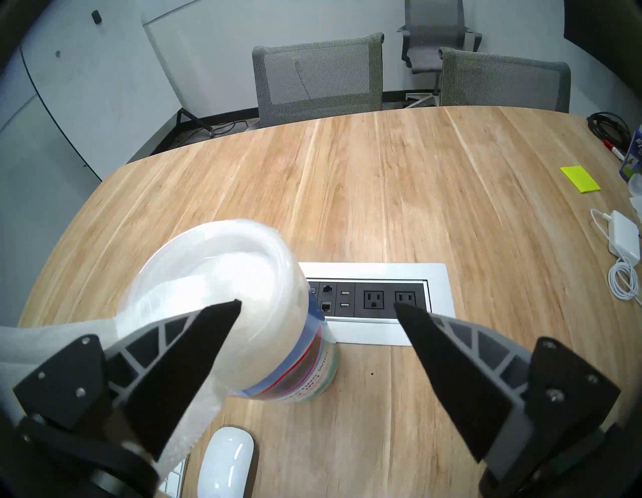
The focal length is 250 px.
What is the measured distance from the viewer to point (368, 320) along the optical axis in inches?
12.50

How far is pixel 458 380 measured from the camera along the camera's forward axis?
66 mm

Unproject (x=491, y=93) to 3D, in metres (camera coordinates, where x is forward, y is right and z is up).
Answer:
(0.600, 0.500, 0.428)

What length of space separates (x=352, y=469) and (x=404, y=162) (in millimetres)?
519

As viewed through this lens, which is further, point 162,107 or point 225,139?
point 162,107

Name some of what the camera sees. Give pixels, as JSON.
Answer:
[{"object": "white charger", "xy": [623, 233]}, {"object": "yellow sticky note", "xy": [580, 178]}]

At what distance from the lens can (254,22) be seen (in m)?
1.719

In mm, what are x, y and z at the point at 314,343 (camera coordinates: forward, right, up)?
(169, -2, -71)

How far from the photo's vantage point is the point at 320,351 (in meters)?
0.189

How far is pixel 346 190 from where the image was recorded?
47.9 cm

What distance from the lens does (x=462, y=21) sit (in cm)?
141.4

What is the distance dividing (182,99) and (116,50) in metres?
0.869

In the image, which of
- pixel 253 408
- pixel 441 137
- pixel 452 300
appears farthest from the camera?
pixel 441 137

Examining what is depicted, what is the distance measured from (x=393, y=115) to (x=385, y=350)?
0.595m

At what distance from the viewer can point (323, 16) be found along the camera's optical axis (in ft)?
5.435

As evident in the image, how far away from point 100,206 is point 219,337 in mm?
837

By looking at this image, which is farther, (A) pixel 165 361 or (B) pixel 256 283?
(B) pixel 256 283

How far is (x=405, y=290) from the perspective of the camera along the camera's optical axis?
1.097 feet
